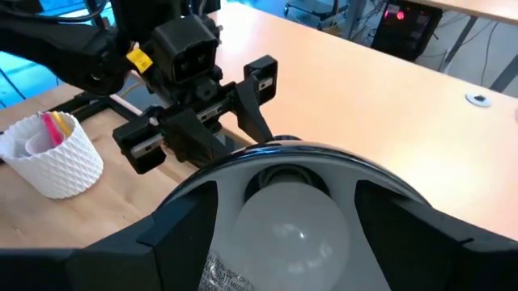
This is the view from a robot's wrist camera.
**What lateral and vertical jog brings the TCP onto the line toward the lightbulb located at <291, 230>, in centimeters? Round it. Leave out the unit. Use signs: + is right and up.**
(+0, -3)

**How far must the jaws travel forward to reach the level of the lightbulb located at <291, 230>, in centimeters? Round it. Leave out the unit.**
1

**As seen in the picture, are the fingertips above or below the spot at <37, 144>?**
below

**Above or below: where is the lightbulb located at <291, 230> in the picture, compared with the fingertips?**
below

